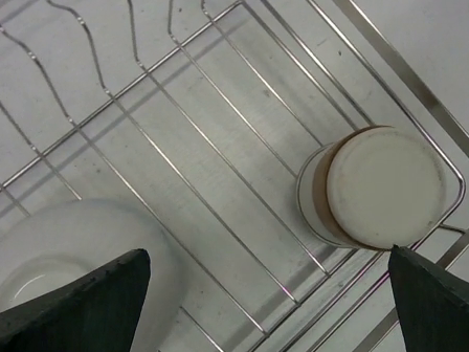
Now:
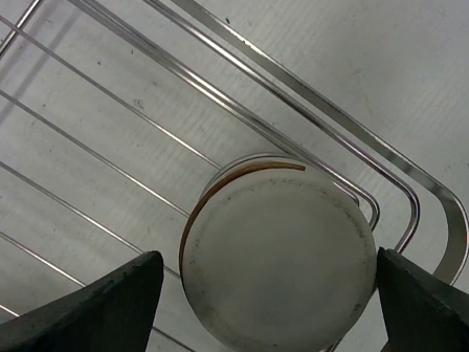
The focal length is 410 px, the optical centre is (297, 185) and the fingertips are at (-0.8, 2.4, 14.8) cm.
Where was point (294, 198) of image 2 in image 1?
[397, 143]
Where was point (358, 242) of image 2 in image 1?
[435, 180]
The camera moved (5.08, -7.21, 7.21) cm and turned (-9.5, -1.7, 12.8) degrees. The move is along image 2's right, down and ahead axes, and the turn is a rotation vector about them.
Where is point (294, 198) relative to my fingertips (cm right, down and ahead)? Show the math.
In image 1: (397, 143)
Lens distortion: small
Without the rotation = (397, 143) rotated by (9.5, 1.7, -12.8) degrees = (394, 49)
Disparity in y = 49 - 198 = -149 px
Pixels from centre = 49 - 185 = -136 px
Depth = (focal length * move down - pixels from centre * move ahead) / disparity = (410 * (-7.21) - (-136) * 7.21) / (-149) = (-2956.1 - (-980.56)) / (-149) = -1975.54 / (-149) = 13.3 cm
Right of the camera = (x - centre x) * depth / focal length = (294 - 297) * 13.3 / 410 = -0.1 cm
Down from the camera = (y - centre y) * depth / focal length = (198 - 185) * 13.3 / 410 = 0.4 cm
Offset = (right, down, depth) - fingertips = (-0.1, 0.4, 13.3) - (-0.8, 2.4, 14.8) = (0.7, -2.0, -1.5) cm
If I closed now, would that point be between the fingertips? no
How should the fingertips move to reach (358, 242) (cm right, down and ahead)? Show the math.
In image 1: (435, 180)
Lens distortion: small
Without the rotation = (435, 180) rotated by (9.5, 1.7, -12.8) degrees = (439, 78)
Disparity in y = 78 - 242 = -164 px
Pixels from centre = 78 - 185 = -107 px
Depth = (focal length * move down - pixels from centre * move ahead) / disparity = (410 * (-7.21) - (-107) * 7.21) / (-164) = (-2956.1 - (-771.47)) / (-164) = -2184.63 / (-164) = 13.3 cm
Right of the camera = (x - centre x) * depth / focal length = (358 - 297) * 13.3 / 410 = 2.0 cm
Down from the camera = (y - centre y) * depth / focal length = (242 - 185) * 13.3 / 410 = 1.8 cm
Offset = (right, down, depth) - fingertips = (2.0, 1.8, 13.3) - (-0.8, 2.4, 14.8) = (2.8, -0.6, -1.5) cm
If I closed now, would that point be between the fingertips? maybe
